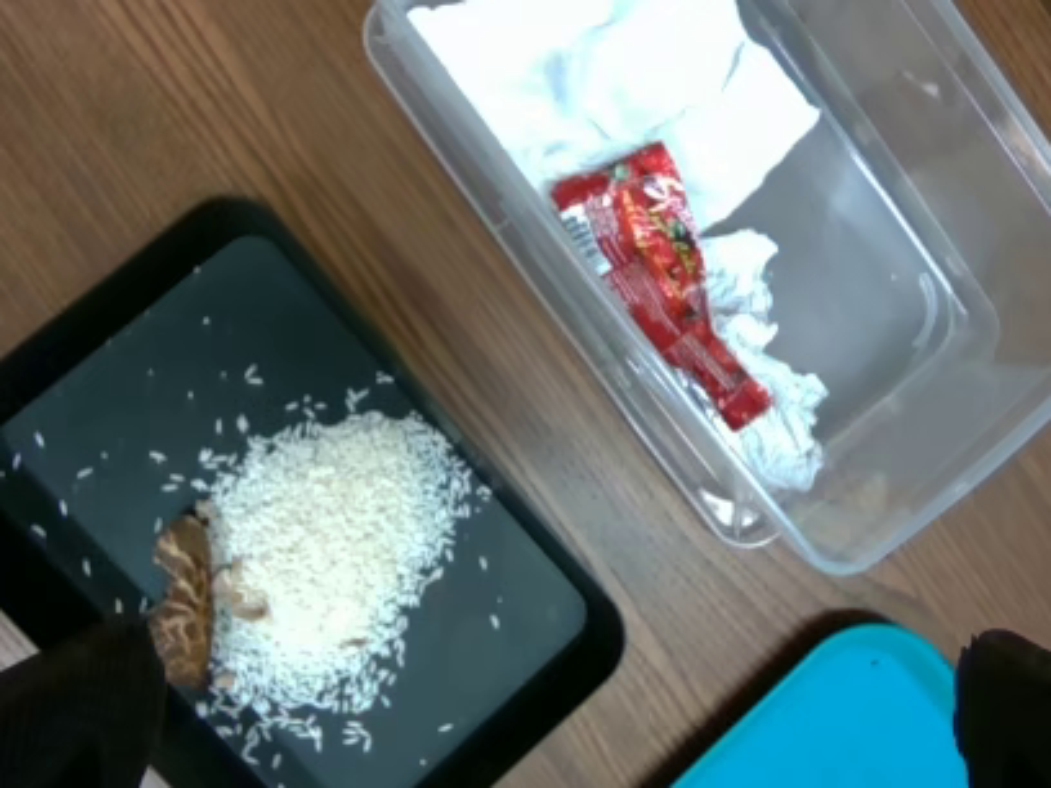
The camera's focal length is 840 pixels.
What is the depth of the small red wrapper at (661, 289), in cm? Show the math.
Actual size ~ 11.5 cm
Edges: (608, 168), (711, 401)
Size in the image = sqrt((711 - 608)**2 + (401 - 168)**2) = 255 px
Depth = focal length * actual size / size in the image = 840 * 11.5 / 255 = 37.9 cm
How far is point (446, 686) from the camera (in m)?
0.393
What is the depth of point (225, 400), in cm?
38.0
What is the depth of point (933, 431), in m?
0.392
